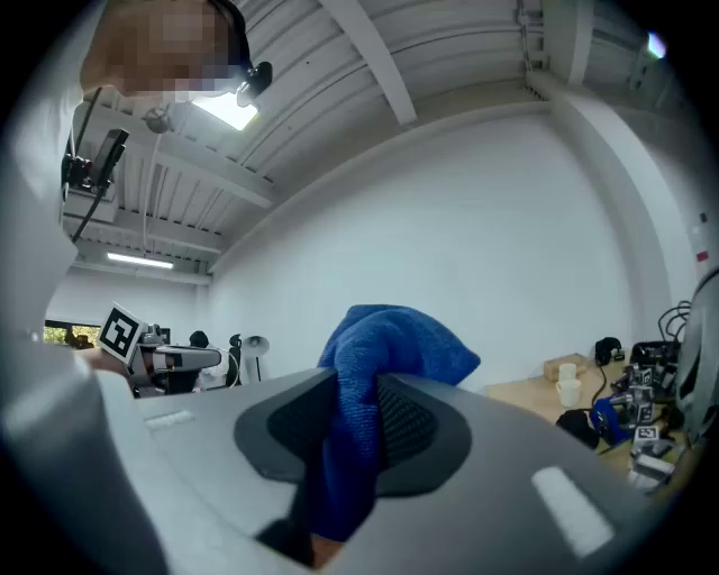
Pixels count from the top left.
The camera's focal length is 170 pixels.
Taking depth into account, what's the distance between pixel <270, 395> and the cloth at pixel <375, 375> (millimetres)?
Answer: 61 mm
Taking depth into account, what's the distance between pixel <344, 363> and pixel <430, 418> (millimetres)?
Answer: 60 mm
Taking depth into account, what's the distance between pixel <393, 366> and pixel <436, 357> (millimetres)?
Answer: 34 mm
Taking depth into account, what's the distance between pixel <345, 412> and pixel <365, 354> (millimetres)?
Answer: 40 mm
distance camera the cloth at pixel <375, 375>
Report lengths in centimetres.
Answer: 9.6 cm
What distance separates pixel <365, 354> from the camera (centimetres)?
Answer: 10.0 cm
